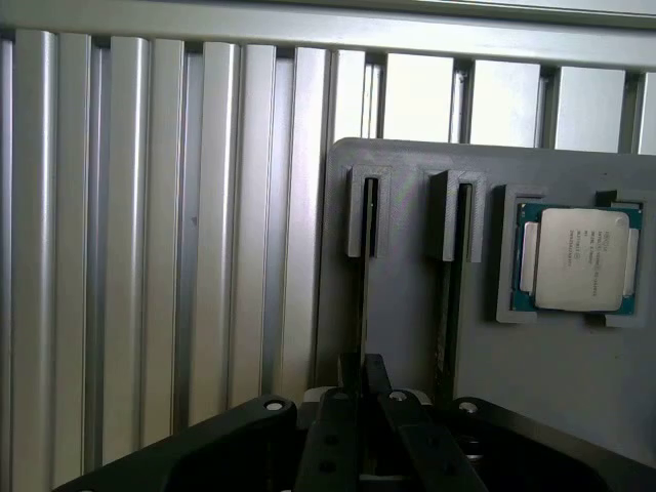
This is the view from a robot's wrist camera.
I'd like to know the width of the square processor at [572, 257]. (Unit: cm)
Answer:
5.1 centimeters
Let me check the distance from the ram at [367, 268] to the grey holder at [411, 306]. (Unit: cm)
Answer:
3.6 centimeters
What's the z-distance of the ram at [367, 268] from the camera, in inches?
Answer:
6.1 inches
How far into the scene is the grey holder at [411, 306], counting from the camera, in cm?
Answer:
17.7 centimeters
